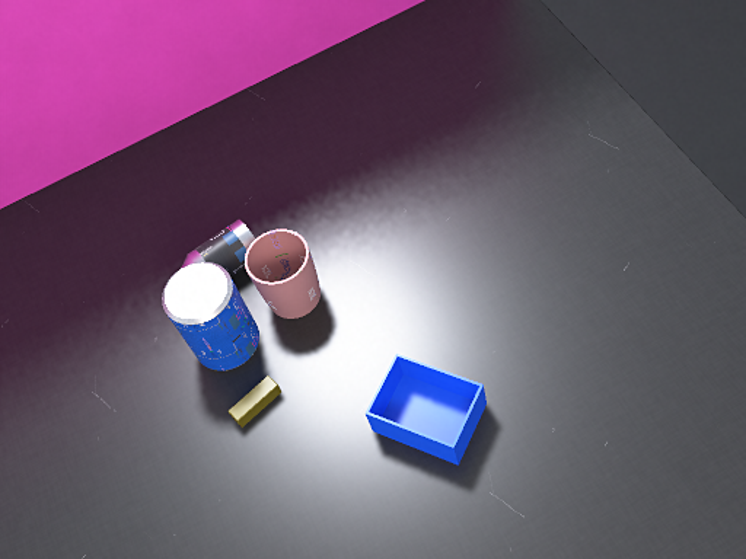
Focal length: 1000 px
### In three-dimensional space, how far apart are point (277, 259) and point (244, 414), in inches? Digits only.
7.1

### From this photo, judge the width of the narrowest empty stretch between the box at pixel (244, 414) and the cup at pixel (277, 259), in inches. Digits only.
3.0

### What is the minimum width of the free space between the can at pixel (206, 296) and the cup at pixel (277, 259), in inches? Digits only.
0.7

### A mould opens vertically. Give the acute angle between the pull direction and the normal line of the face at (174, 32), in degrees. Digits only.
90

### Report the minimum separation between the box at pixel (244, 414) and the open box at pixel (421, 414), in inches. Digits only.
4.3

